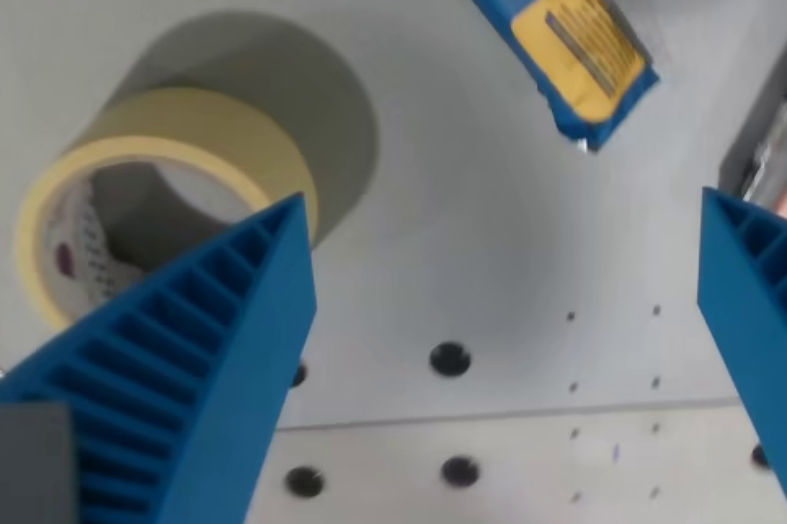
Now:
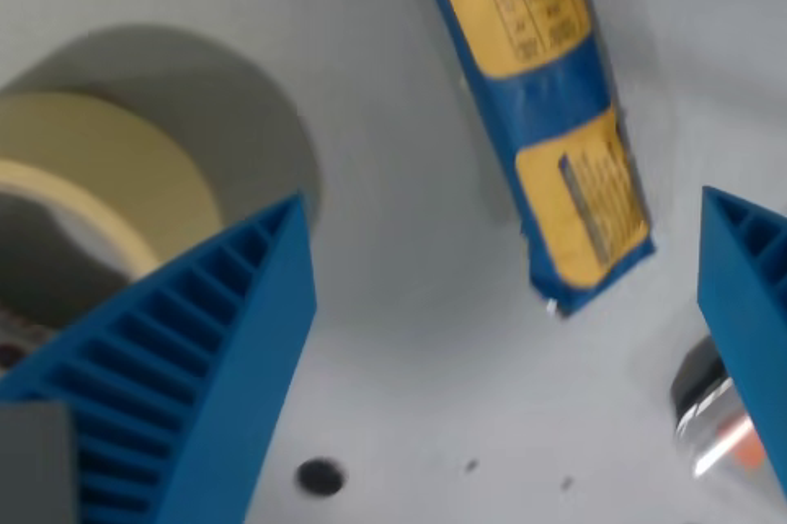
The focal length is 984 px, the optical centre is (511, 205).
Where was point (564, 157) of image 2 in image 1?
[548, 13]
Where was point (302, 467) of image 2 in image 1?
[434, 355]
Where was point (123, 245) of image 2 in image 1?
[228, 179]
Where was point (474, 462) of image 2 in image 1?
[572, 314]
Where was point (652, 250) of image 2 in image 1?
[655, 79]
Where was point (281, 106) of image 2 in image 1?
[321, 50]
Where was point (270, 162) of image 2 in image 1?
[327, 99]
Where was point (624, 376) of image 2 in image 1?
[672, 200]
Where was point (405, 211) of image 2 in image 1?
[445, 109]
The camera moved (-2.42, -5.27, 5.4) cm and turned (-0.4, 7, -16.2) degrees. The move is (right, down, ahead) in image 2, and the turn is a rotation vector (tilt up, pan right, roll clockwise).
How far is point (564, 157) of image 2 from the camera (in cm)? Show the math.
In image 1: (548, 13)
Lens distortion: small
Without the rotation = (548, 13) rotated by (0.4, -7, 16.2) degrees = (482, 7)
Parallax in y = 7 - 157 = -150 px
Pixels from centre = 7 - 205 = -198 px
Depth = (focal length × move down - pixels from centre × move ahead) / parallax = (984 × (-5.27) - (-198) × 5.4) / (-150) = (-5185.68 - (-1069.2)) / (-150) = -4116.48 / (-150) = 27.4 cm
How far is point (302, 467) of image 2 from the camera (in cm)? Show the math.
In image 1: (434, 355)
Lens distortion: small
Without the rotation = (434, 355) rotated by (0.4, -7, 16.2) degrees = (274, 306)
Parallax in y = 306 - 467 = -161 px
Pixels from centre = 306 - 205 = 101 px
Depth = (focal length × move down - pixels from centre × move ahead) / parallax = (984 × (-5.27) - 101 × 5.4) / (-161) = (-5185.68 - 545.4) / (-161) = -5731.08 / (-161) = 35.6 cm
